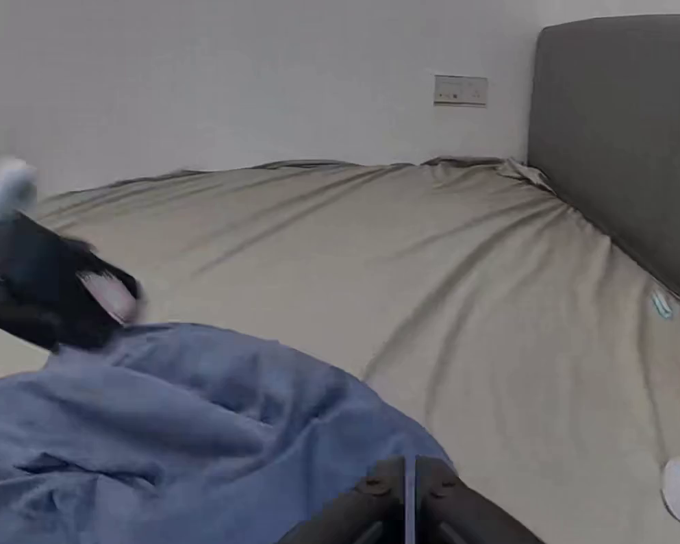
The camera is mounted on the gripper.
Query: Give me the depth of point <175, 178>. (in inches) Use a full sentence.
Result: The range from the camera to point <175, 178> is 50.9 inches.
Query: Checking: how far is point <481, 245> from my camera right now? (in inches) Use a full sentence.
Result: The distance from the camera to point <481, 245> is 27.5 inches.
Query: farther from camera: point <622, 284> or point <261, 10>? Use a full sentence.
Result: Comparing how far point <622, 284> and point <261, 10> are from the camera, the farther is point <261, 10>.
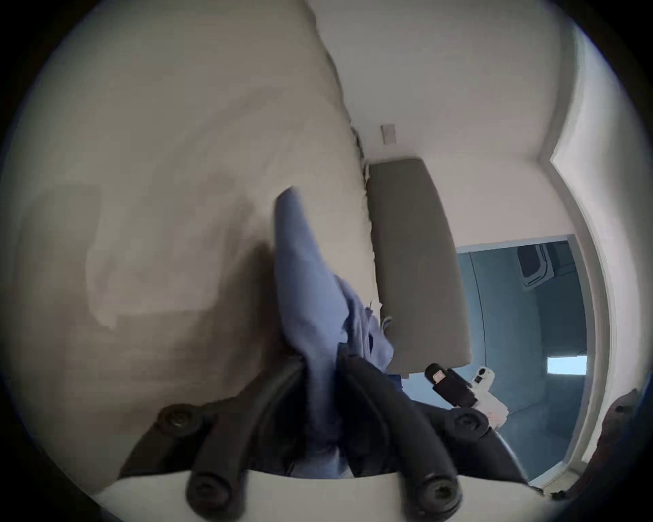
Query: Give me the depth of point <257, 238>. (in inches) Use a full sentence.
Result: The range from the camera to point <257, 238> is 5.2 inches.
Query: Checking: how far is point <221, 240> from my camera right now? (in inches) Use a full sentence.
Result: The distance from the camera to point <221, 240> is 3.9 inches.
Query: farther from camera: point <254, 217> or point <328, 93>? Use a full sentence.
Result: Comparing how far point <254, 217> and point <328, 93> are from the camera, the farther is point <328, 93>.
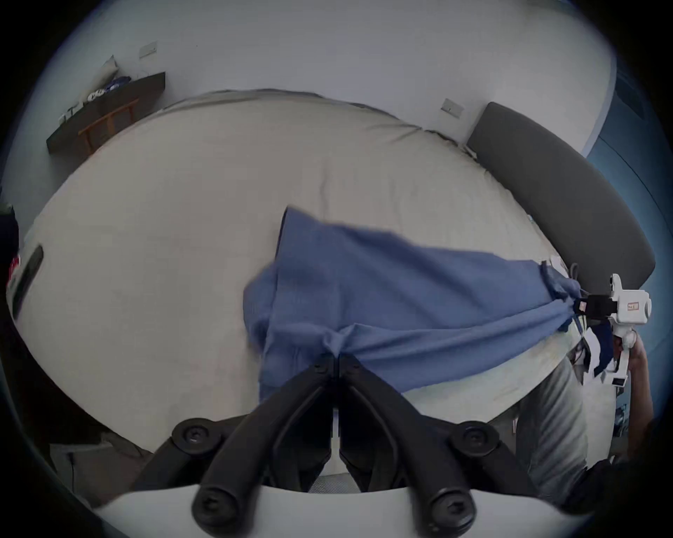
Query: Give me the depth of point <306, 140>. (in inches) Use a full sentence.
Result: The range from the camera to point <306, 140> is 15.1 inches.
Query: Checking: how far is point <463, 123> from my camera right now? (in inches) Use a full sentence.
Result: The distance from the camera to point <463, 123> is 40.7 inches.
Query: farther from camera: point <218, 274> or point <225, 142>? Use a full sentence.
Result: Comparing how far point <218, 274> and point <225, 142> are from the camera, the farther is point <225, 142>.
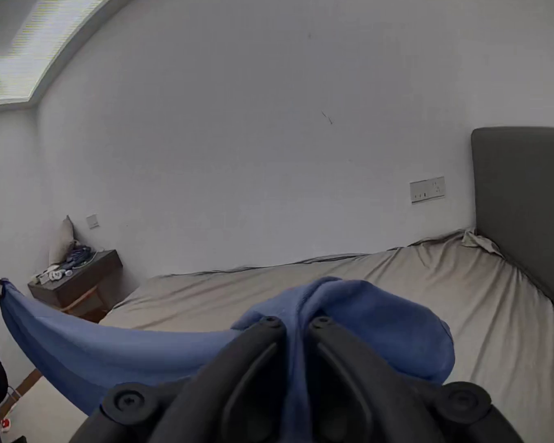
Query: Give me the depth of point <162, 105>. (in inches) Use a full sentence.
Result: The range from the camera to point <162, 105> is 41.3 inches.
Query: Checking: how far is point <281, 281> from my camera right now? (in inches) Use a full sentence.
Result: The distance from the camera to point <281, 281> is 41.1 inches.
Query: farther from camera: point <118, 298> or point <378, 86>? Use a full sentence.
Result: Comparing how far point <118, 298> and point <378, 86> are from the camera, the farther is point <118, 298>.
